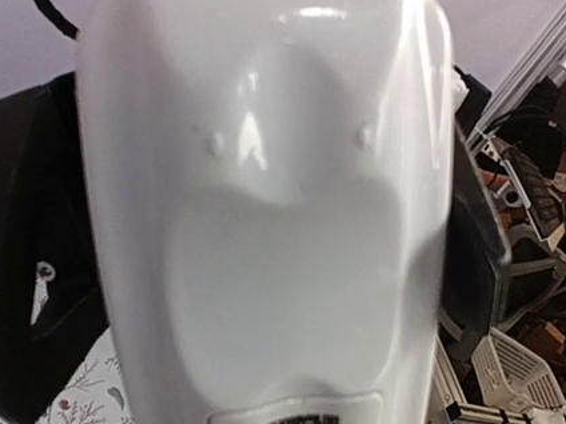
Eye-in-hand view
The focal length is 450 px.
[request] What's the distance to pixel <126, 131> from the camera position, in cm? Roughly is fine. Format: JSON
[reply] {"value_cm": 5}
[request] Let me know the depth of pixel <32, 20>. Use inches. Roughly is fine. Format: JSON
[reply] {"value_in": 20}
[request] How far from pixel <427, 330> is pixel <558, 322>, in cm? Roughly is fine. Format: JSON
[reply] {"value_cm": 347}
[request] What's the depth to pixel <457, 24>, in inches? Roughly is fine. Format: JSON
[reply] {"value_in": 22}
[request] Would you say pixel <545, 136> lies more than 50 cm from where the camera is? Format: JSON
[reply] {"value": true}
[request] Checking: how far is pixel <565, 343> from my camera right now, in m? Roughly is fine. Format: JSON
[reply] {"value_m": 2.65}
